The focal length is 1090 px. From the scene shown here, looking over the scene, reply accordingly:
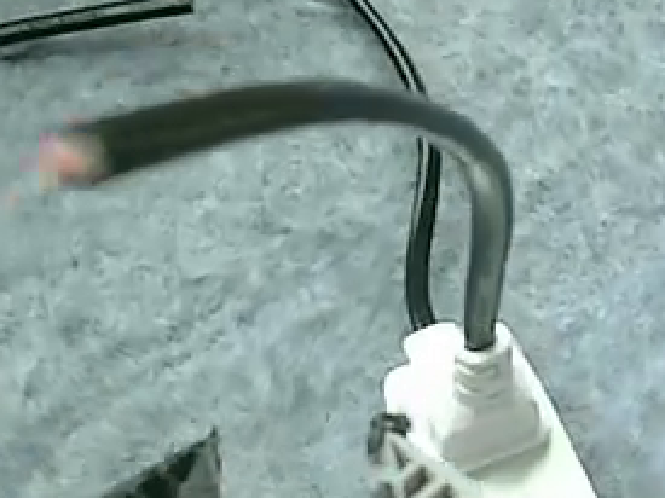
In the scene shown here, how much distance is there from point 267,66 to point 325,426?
89 mm

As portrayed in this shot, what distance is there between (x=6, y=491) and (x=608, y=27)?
0.170 metres

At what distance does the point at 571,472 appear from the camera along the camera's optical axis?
201mm

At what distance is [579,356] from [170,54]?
4.67 inches

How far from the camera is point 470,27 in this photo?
0.262 meters

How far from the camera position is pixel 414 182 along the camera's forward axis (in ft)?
0.807

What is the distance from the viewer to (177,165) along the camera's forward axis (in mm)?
251

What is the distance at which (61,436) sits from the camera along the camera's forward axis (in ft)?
0.742

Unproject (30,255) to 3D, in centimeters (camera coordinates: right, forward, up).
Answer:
(-6.9, 24.4, -0.1)

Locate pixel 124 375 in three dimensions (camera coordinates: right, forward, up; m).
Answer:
(-0.045, 0.231, -0.027)

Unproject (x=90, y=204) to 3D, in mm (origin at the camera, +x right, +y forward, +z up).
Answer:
(-56, 248, 10)

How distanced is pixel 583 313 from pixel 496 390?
0.165 ft

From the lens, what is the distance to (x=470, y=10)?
263mm

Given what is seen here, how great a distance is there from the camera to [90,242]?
0.800ft

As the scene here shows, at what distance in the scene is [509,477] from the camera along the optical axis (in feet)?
0.656

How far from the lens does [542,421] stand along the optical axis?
20.1 cm

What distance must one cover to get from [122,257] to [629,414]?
0.113 m
